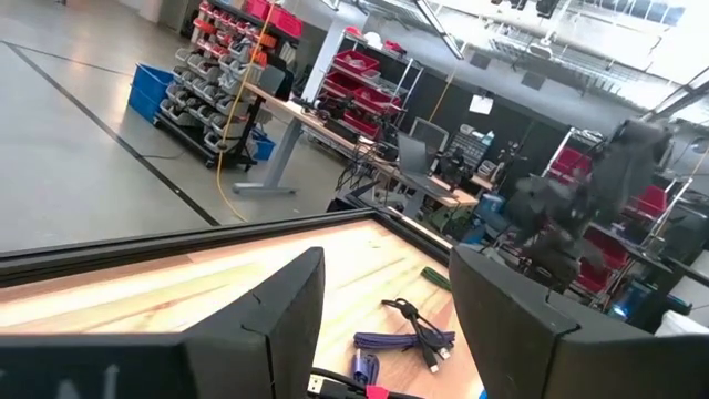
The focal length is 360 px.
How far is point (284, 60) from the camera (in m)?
2.878
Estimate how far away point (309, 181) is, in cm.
408.2
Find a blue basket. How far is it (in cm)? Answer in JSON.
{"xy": [151, 79], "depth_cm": 345.7}
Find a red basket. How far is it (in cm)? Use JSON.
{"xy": [352, 54], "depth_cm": 520.0}
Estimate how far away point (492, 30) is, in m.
4.745
